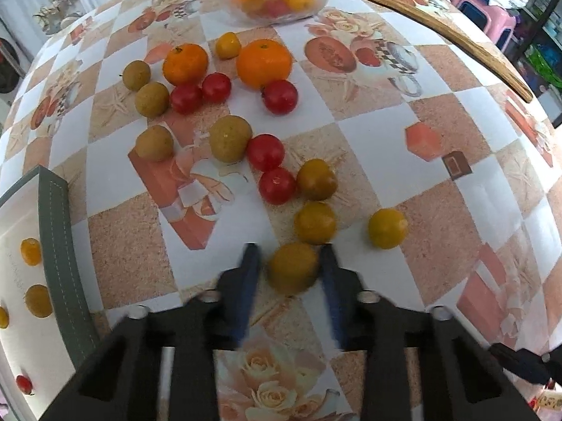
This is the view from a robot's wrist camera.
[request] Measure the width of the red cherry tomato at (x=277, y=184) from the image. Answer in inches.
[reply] approximately 0.8 in
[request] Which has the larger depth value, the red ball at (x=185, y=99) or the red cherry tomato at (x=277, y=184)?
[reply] the red ball
